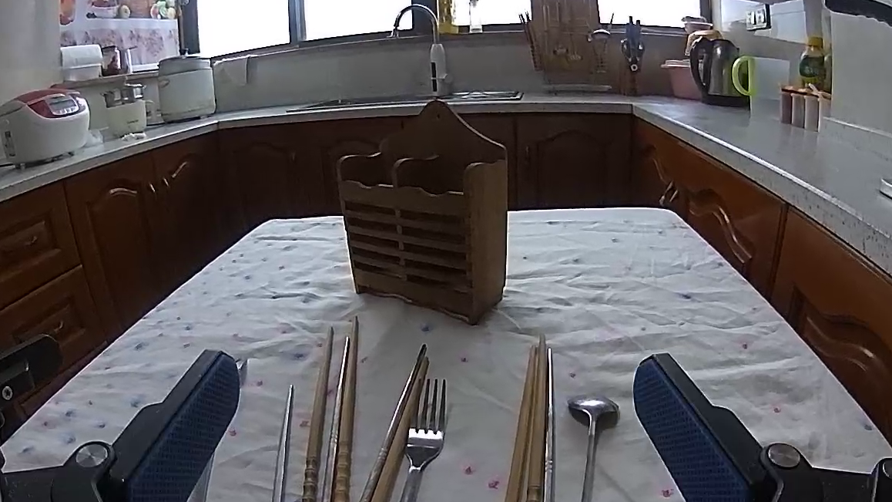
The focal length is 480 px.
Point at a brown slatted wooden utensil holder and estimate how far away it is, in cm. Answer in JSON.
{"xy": [425, 204], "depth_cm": 36.8}
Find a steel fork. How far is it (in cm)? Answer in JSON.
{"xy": [425, 437], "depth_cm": 24.9}
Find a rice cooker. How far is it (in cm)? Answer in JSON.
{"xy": [186, 79], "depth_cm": 162.7}
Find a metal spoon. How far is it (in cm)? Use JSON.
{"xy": [601, 413], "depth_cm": 24.9}
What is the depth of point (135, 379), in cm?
30.0
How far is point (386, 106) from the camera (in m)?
1.391
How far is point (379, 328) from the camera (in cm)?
37.5
